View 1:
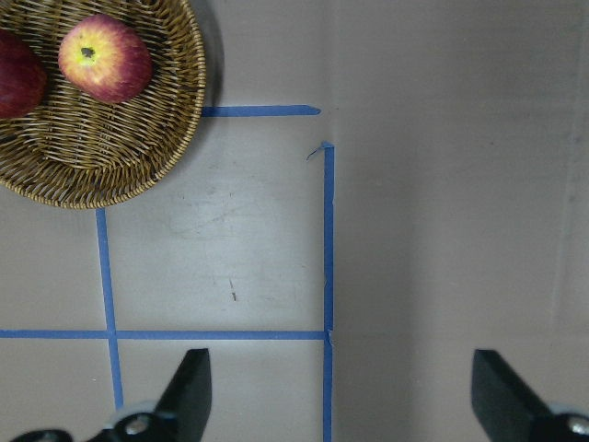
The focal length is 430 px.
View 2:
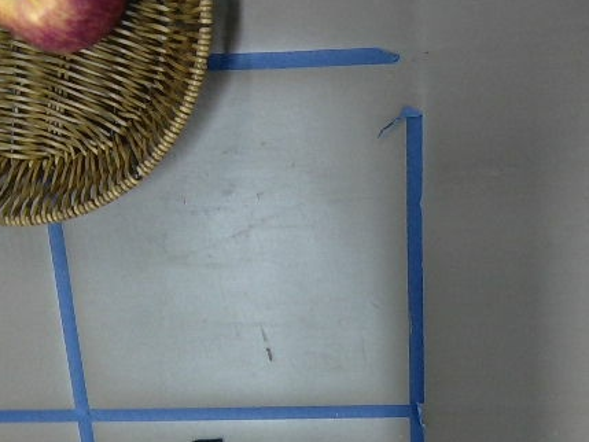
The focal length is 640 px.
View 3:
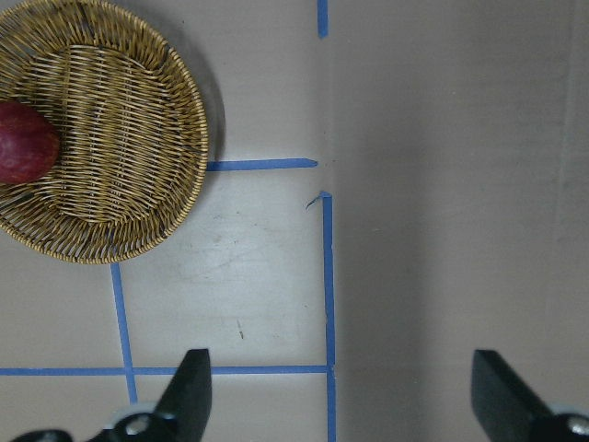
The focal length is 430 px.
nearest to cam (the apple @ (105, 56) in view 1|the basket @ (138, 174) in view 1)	The apple.
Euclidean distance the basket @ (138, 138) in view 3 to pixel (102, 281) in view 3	16.7 cm.
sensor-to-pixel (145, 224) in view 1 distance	44.1 cm.
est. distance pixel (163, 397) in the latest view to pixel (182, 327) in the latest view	38.7 cm.
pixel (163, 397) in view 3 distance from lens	11.6 cm.
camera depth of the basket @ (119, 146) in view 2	39.6 cm.
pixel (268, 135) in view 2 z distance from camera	40.2 cm.
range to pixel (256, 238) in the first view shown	44.1 cm.
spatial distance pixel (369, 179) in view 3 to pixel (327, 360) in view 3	21.2 cm.
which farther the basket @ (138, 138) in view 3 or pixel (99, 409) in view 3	Pixel (99, 409) in view 3.
